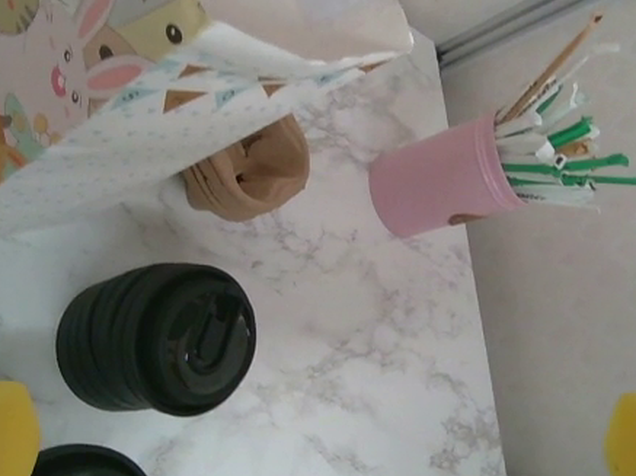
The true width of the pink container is 99 millimetres.
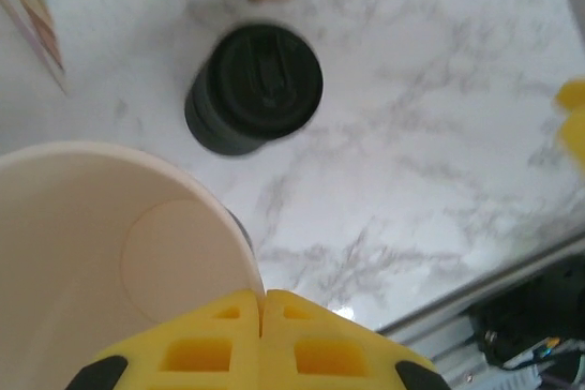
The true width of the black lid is 83 millimetres.
